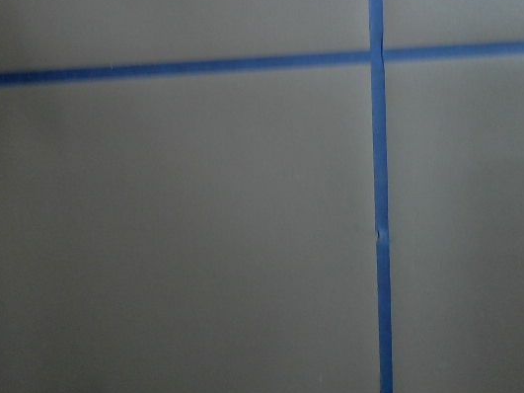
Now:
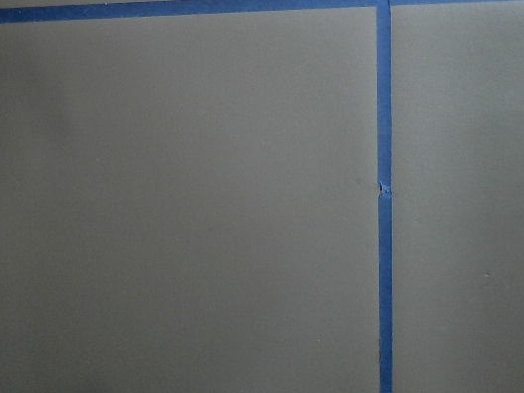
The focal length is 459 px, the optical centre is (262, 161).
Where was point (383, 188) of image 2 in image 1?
[380, 234]
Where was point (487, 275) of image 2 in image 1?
[483, 316]
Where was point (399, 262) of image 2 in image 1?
[397, 305]
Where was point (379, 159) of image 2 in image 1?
[376, 208]
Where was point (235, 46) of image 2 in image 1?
[236, 104]
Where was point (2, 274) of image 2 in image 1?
[15, 323]
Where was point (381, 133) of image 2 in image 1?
[377, 184]
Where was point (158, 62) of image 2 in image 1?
[162, 120]
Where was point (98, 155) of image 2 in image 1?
[106, 209]
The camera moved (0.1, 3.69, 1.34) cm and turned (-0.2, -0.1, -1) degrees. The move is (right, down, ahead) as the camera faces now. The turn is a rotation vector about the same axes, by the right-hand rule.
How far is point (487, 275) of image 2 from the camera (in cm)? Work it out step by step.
Same point in image 1: (483, 316)
Lens distortion: small
Corrected for the turn = (483, 316) rotated by (0.2, 0.1, 1) degrees = (481, 318)
Parallax in y = 318 - 275 = 43 px
Pixels from centre = 318 - 161 = 157 px
Depth = (focal length * move down - pixels from centre * move ahead) / parallax = (459 * 3.69 - 157 * 1.34) / 43 = (1693.71 - 210.38) / 43 = 1483.33 / 43 = 34.5 cm
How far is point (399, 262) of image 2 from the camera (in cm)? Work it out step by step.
Same point in image 1: (397, 305)
Lens distortion: small
Corrected for the turn = (397, 305) rotated by (0.2, 0.1, 1) degrees = (395, 306)
Parallax in y = 306 - 262 = 44 px
Pixels from centre = 306 - 161 = 145 px
Depth = (focal length * move down - pixels from centre * move ahead) / parallax = (459 * 3.69 - 145 * 1.34) / 44 = (1693.71 - 194.3) / 44 = 1499.41 / 44 = 34.1 cm
